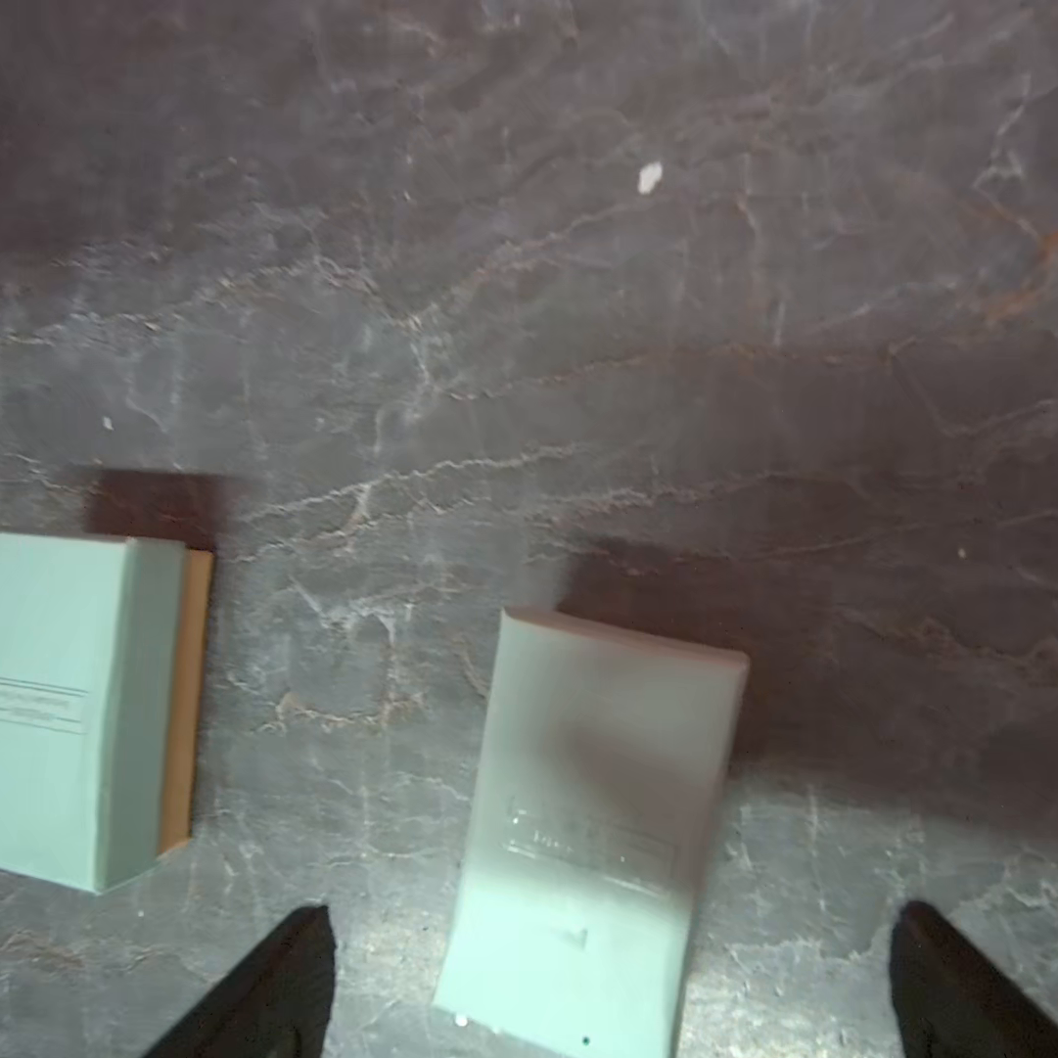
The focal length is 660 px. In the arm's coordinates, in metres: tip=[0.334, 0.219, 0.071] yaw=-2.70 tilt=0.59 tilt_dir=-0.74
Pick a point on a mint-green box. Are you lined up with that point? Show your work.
Mint-green box: pixel (68, 629)
Spot straight below the gripper: (646, 867)
Gap right in the image: about -0.142 m
Gap up in the image: about 0.042 m
Image right, in the arm's axes = (cos(yaw), sin(yaw)) = (cos(-2.70), sin(-2.70)) = (-0.904, -0.427)
Image up, in the arm's axes = (-sin(yaw), cos(yaw)) = (0.427, -0.904)
Move = gap right * image right + gap up * image up = -0.142 * (-0.904, -0.427) + 0.042 * (0.427, -0.904) = (0.146, 0.023) m
Goal = tip + move = (0.334, 0.219) + (0.146, 0.023) = (0.480, 0.242) m
Distance to move = sqrt(0.146^2 + 0.023^2) = 0.148 m
Lined up (within 0.02 m)? 0.148 >= 0.02, so no
